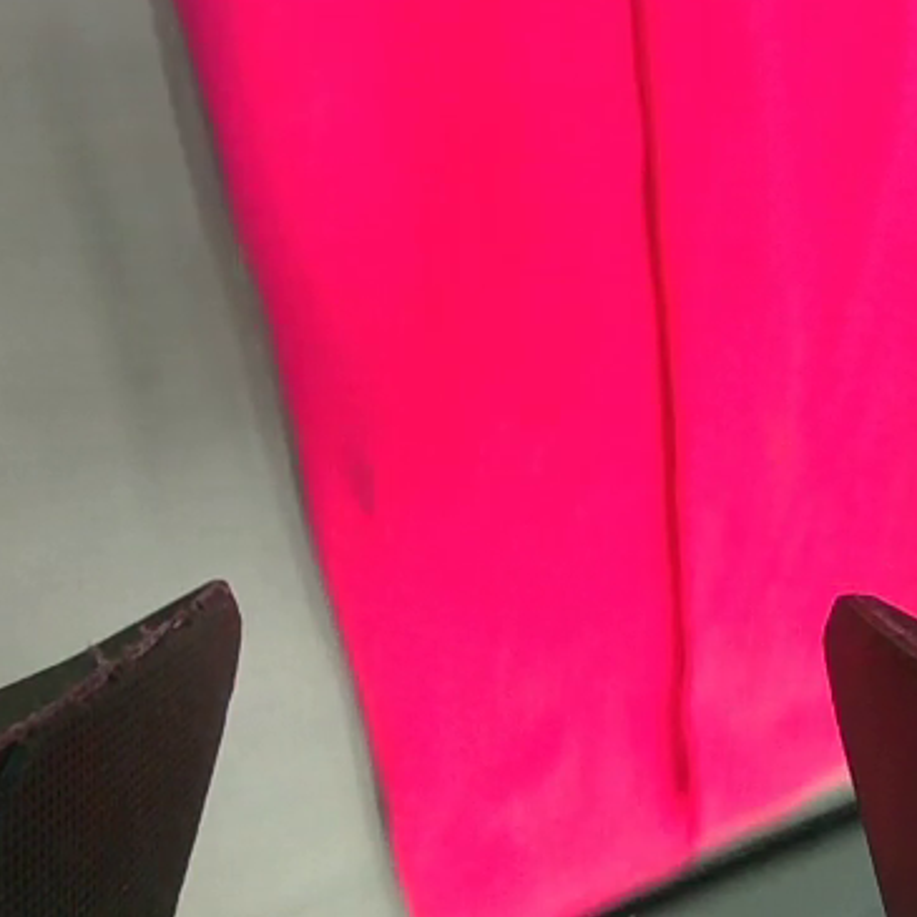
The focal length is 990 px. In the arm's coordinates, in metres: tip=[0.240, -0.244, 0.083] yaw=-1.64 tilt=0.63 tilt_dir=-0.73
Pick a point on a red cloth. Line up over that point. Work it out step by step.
Red cloth: pixel (646, 197)
Where the gripper would land: (410, 464)
Error right in the image ≈ 0.053 m
Error up in the image ≈ 0.052 m
Image right, in the arm's axes = (cos(yaw), sin(yaw)) = (cos(-1.64), sin(-1.64)) = (-0.069, -0.998)
Image up, in the arm's axes = (-sin(yaw), cos(yaw)) = (0.998, -0.069)
Move = error right × image right + error up × image up = 0.053 × (-0.069, -0.998) + 0.052 × (0.998, -0.069) = (0.048, -0.056) m
Target = tip + move = (0.240, -0.244) + (0.048, -0.056) = (0.288, -0.300) m
Distance to move = √(0.048² + (-0.056)²) = 0.074 m
Lined up to begin with (within 0.02 m)? 0.074 ≥ 0.02, so no
